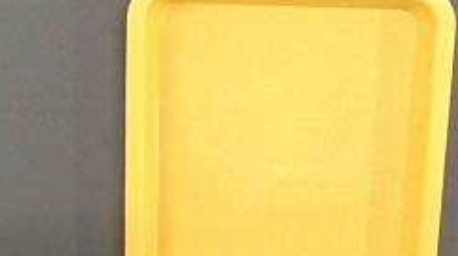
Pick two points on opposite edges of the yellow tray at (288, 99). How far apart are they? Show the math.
True size ≈ 26.5 cm
Edges: (125, 166), (441, 174)
Size in the image = √((441 - 125)² + (174 - 166)²) = 316 px
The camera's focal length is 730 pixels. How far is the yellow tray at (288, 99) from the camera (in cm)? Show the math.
Depth = focal length · true size / size in the image = 730 · 26.5 / 316 = 61.2 cm
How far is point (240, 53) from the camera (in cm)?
61.6
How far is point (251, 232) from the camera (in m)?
0.643
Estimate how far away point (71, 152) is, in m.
0.644
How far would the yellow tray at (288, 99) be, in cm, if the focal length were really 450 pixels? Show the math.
Depth = focal length · true size / size in the image = 450 · 26.5 / 316 = 37.7 cm
